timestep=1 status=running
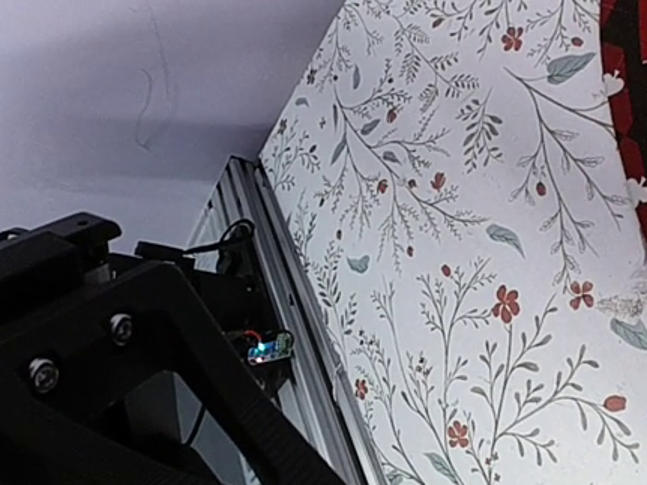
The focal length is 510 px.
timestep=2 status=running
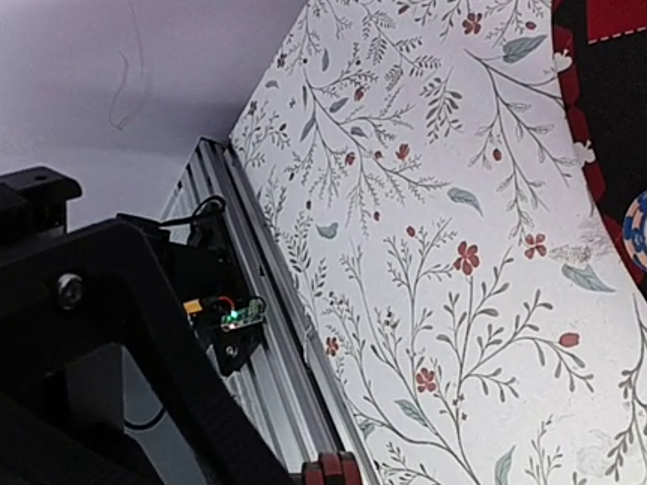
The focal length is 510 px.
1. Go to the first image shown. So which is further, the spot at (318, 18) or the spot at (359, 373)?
The spot at (318, 18)
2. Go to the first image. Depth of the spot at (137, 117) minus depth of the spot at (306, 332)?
151 millimetres
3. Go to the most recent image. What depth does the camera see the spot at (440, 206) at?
320 millimetres
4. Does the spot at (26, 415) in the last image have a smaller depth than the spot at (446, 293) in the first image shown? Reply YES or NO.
YES
